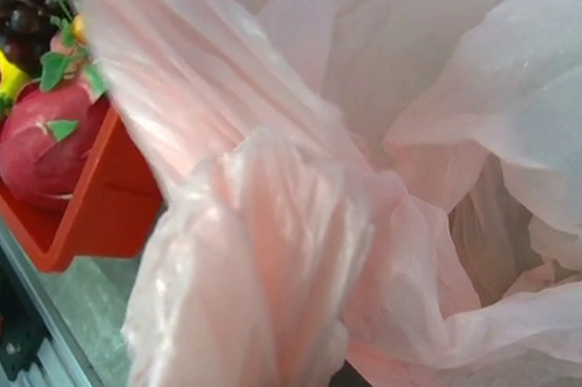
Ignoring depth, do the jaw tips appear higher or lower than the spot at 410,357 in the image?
Higher
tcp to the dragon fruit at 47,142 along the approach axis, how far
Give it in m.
~0.210 metres
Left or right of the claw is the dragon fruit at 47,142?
Left
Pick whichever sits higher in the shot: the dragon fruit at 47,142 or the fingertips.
The dragon fruit at 47,142
